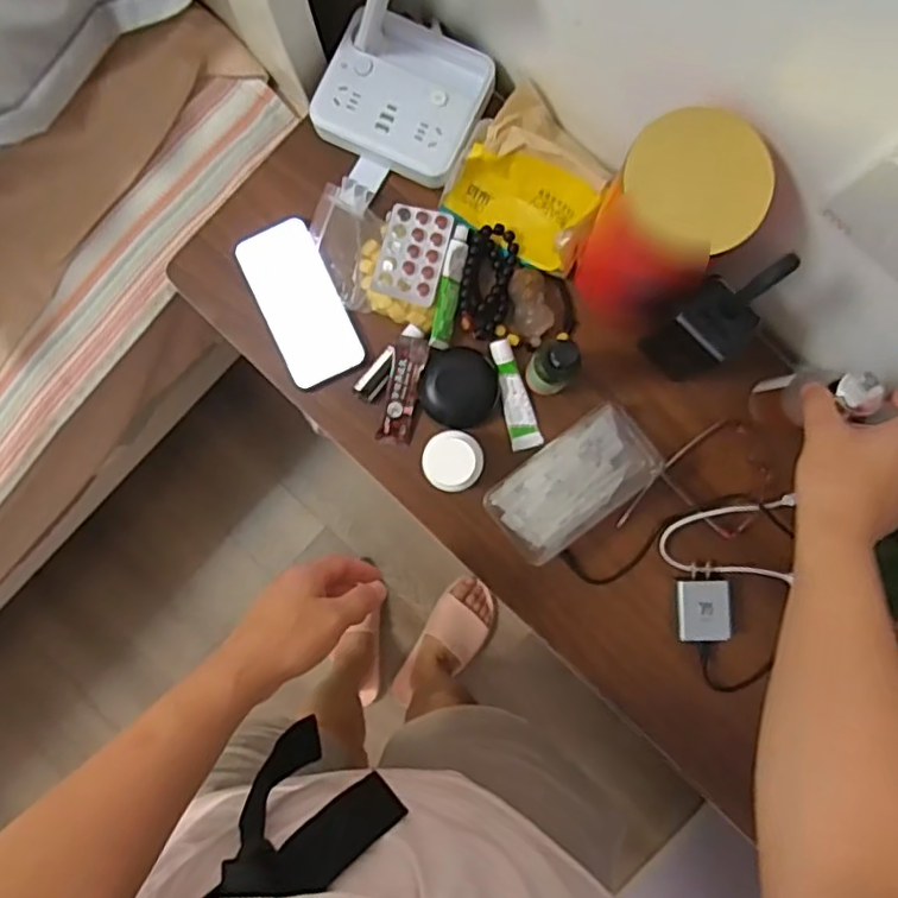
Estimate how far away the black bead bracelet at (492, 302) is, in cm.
63.2
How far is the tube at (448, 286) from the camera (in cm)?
62.6
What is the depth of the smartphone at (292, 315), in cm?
64.3
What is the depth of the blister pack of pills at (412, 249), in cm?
62.0
